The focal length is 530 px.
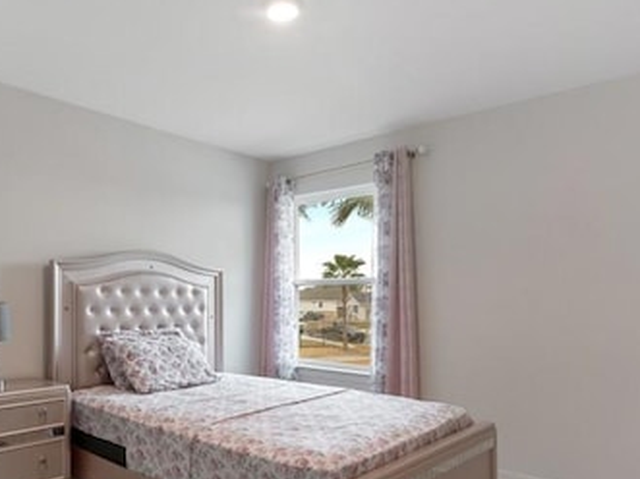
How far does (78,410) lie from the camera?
8.89ft

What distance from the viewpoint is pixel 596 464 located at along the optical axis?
3323 mm

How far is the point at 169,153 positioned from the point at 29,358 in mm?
1855

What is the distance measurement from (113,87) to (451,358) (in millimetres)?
2872

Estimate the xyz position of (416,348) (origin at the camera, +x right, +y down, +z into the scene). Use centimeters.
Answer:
(65, 79, 390)

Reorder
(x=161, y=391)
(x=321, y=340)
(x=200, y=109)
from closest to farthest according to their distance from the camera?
(x=161, y=391), (x=200, y=109), (x=321, y=340)

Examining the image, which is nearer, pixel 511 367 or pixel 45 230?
pixel 45 230

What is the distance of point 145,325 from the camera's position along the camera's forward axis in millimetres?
3546

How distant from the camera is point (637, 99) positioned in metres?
3.41

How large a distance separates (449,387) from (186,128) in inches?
105

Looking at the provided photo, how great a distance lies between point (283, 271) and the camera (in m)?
4.66

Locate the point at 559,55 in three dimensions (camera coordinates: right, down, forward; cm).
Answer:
(117, -92, 311)

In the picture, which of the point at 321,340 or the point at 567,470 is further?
the point at 321,340

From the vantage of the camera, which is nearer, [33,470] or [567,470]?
[33,470]

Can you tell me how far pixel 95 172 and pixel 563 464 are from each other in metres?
3.48

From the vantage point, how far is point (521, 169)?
3726 millimetres

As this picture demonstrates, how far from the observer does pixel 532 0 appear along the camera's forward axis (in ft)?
8.39

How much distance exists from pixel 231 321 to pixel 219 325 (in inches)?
13.7

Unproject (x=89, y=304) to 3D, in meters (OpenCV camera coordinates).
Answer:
(-1.50, 0.42, 3.18)

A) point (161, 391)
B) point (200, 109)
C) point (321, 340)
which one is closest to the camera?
point (161, 391)

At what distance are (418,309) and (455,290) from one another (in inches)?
11.3

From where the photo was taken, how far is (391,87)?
3413mm

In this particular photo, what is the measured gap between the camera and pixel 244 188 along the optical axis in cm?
468
